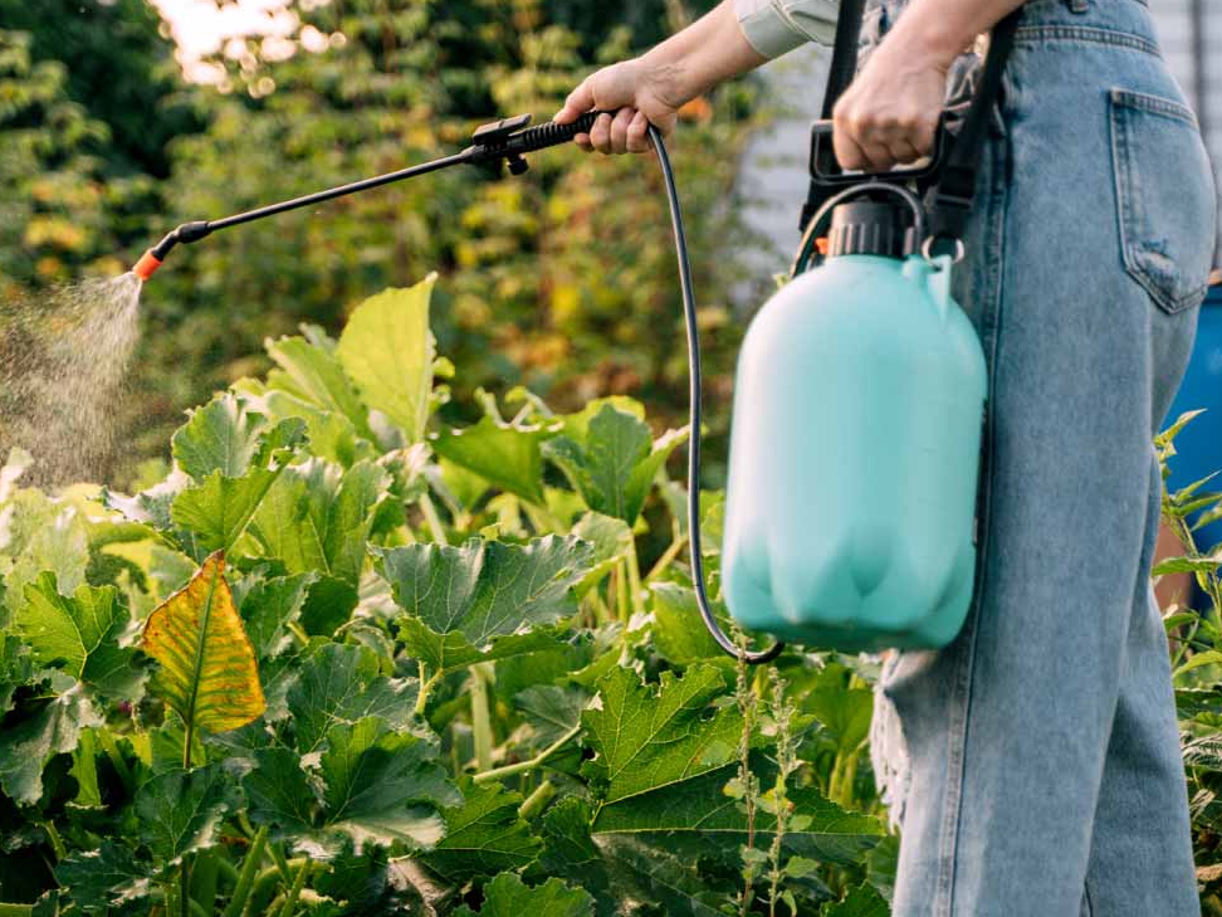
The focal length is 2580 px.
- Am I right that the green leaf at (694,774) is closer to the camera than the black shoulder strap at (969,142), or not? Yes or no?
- No
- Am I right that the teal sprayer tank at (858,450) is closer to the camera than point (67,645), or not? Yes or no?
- Yes
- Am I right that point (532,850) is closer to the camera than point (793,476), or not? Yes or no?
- No
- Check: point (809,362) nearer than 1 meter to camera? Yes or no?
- No
